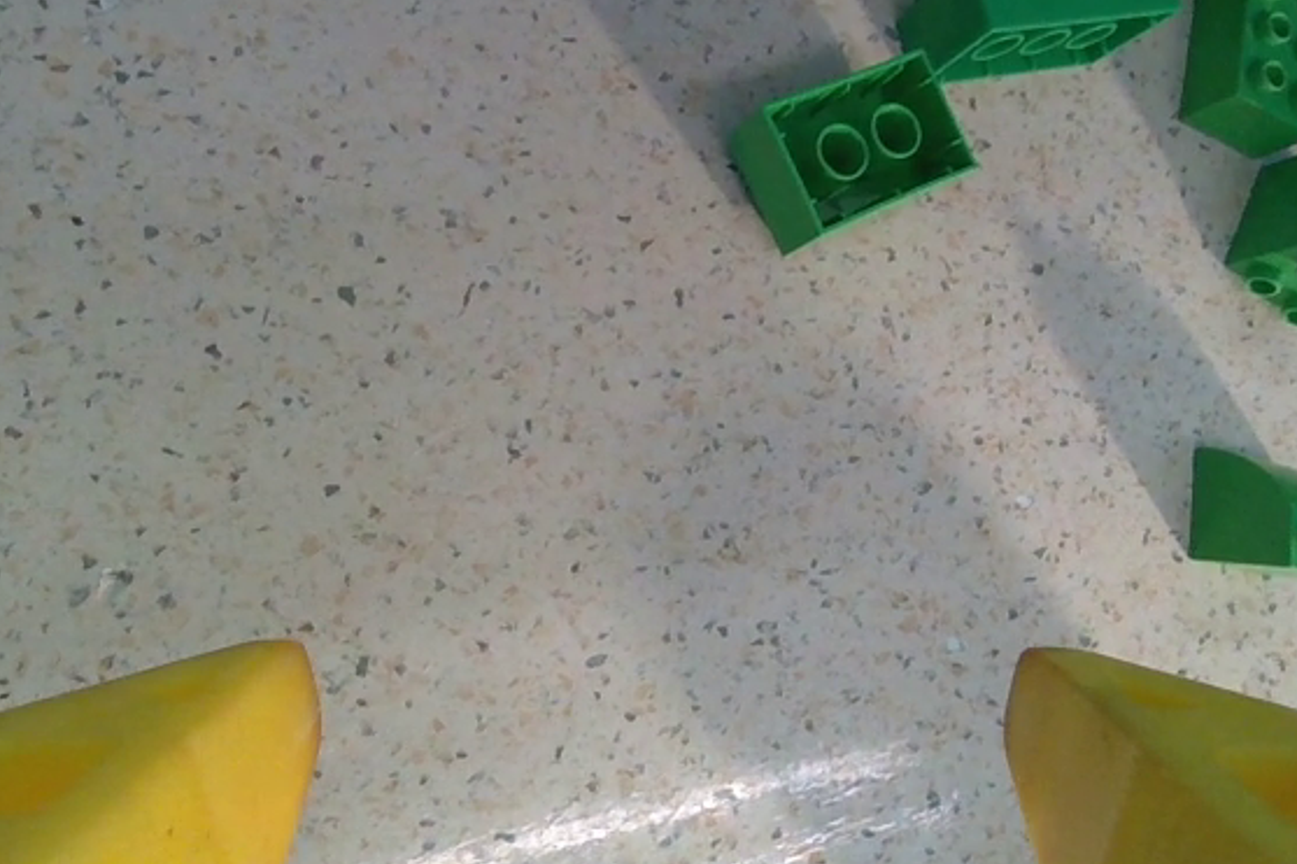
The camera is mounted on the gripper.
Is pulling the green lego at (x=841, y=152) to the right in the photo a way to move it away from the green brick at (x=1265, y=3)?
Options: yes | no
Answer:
no
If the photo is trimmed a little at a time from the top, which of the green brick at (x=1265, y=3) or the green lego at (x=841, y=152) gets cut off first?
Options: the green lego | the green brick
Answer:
the green brick
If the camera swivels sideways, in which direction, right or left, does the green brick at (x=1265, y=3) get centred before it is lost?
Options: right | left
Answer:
right
